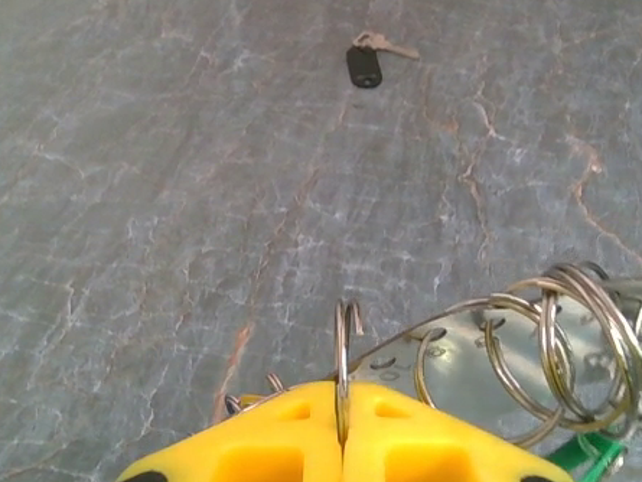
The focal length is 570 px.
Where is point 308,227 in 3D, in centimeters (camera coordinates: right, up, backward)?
(-0.7, 0.8, -31.6)

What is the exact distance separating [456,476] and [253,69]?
0.38 metres

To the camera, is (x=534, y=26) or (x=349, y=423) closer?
(x=349, y=423)

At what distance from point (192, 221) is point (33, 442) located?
13.0cm

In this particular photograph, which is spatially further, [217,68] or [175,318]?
[217,68]

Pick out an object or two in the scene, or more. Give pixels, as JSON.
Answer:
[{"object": "keyring", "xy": [574, 338]}, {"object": "green key", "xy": [590, 463]}]

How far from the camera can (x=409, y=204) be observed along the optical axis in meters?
0.32

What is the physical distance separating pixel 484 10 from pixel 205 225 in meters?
0.30

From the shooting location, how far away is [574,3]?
460 millimetres

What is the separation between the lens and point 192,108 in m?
0.38

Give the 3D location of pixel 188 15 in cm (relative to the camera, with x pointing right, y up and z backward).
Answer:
(-11.0, 18.6, -45.8)

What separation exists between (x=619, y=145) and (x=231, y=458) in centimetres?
35.3

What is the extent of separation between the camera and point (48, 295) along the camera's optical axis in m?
0.29

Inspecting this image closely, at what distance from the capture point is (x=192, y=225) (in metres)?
0.32

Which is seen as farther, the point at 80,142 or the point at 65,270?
the point at 80,142

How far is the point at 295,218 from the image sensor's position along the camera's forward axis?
0.32 m

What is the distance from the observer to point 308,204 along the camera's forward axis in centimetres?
32.6

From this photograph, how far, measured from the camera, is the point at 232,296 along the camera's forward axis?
28.9cm
